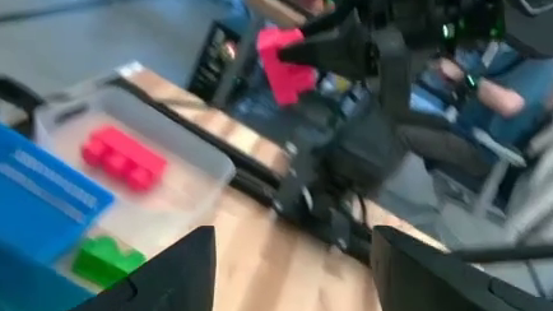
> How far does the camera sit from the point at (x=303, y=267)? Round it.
Around 2 feet.
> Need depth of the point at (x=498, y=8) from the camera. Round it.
Around 1 foot.
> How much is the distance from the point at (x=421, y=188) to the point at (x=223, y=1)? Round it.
Around 11 feet.
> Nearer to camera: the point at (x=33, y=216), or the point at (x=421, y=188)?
The point at (x=33, y=216).
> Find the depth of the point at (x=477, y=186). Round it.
Around 6 feet.
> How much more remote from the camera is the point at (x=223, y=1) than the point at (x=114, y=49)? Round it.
Around 7 feet.
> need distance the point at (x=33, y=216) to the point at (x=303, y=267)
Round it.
Around 1 foot.
